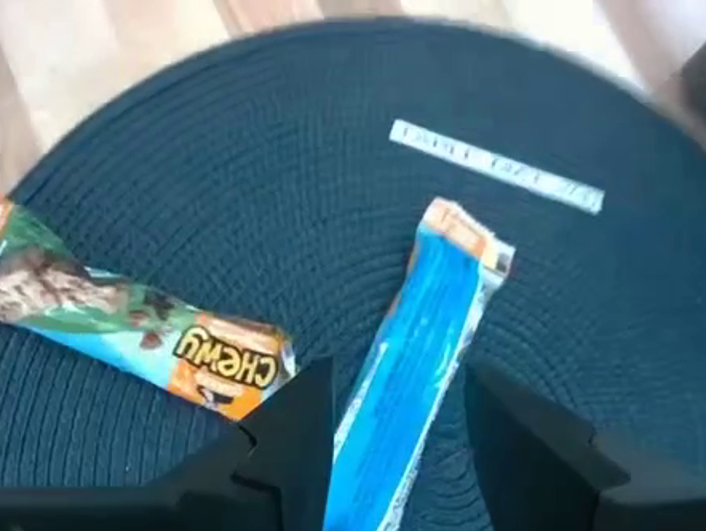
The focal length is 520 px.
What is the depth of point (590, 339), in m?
0.216
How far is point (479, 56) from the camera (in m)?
0.240
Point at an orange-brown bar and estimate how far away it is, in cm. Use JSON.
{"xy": [112, 312], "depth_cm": 17.3}
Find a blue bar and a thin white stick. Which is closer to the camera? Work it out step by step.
Blue bar: at (408, 384), depth ≈ 18.3 cm
Thin white stick: at (497, 163), depth ≈ 22.8 cm
Compare the depths: 18.3 < 22.8
Answer: blue bar
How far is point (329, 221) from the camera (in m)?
0.212
